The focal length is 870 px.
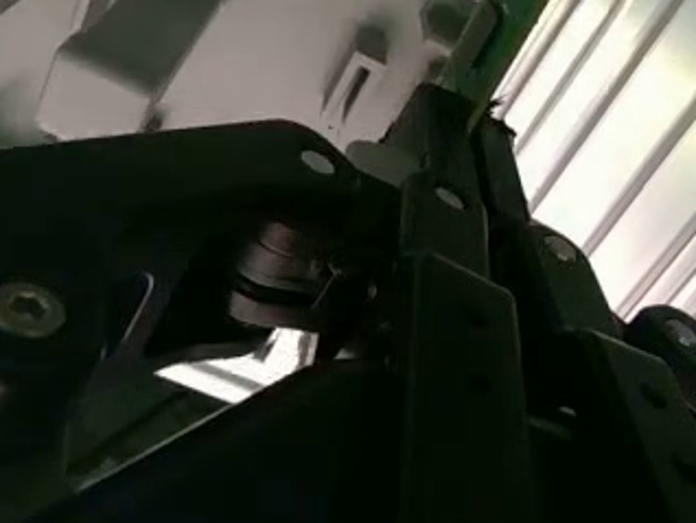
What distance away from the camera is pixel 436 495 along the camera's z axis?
0.226 ft

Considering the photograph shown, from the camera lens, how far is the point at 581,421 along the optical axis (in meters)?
0.095

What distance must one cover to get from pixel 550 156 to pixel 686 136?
0.212 feet

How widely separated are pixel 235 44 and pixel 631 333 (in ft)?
0.969

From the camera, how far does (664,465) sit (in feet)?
0.269

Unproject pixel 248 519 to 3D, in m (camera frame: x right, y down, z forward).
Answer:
(-0.008, 0.020, 0.069)

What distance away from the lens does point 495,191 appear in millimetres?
138

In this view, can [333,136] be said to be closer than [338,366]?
No

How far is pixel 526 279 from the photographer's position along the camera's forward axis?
0.120 meters

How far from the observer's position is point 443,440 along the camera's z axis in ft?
0.244

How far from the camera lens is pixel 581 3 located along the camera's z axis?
0.367 meters

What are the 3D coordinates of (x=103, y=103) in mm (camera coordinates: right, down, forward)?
(-70, -45, 250)

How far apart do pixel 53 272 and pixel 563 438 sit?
5.5 centimetres

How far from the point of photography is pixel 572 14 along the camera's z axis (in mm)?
370

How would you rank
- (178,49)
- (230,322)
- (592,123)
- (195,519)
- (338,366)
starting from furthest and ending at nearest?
(592,123) → (178,49) → (230,322) → (338,366) → (195,519)

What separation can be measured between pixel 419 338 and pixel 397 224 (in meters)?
0.033

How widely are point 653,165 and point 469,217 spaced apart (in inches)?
12.68

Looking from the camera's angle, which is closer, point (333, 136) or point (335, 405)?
point (335, 405)

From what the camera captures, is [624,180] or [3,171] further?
[624,180]

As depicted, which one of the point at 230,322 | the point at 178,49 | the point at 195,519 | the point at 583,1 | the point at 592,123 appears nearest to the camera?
the point at 195,519

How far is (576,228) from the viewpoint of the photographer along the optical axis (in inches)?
17.08

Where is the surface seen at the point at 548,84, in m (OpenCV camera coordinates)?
(0.092, -0.082, 0.390)

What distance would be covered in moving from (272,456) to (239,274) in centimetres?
3.9
